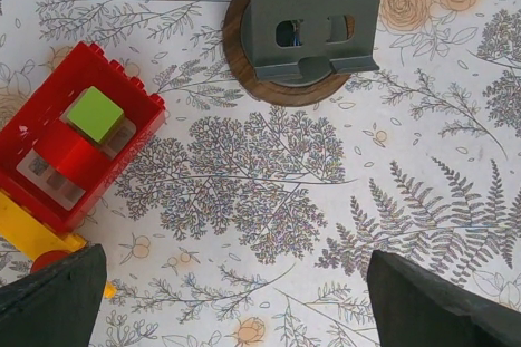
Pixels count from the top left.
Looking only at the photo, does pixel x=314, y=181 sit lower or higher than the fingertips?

Higher

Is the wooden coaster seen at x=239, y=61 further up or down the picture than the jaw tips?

Up

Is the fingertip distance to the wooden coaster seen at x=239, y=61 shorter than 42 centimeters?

Yes

